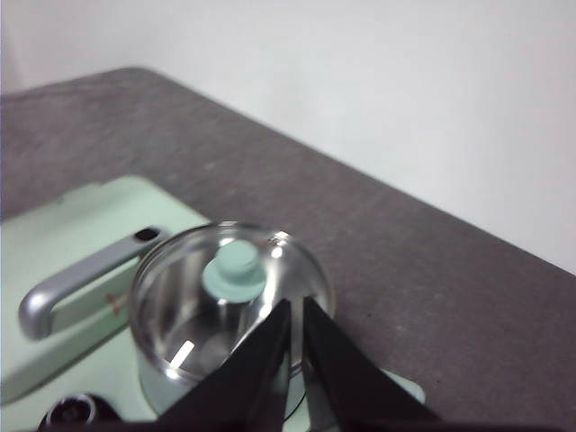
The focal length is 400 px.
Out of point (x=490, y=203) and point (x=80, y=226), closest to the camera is point (x=80, y=226).
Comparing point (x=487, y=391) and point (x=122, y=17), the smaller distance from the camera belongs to point (x=487, y=391).
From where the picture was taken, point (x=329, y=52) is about 27.9 in away.
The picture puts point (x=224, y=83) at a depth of 34.8 in.
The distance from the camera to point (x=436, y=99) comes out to 25.1 in.
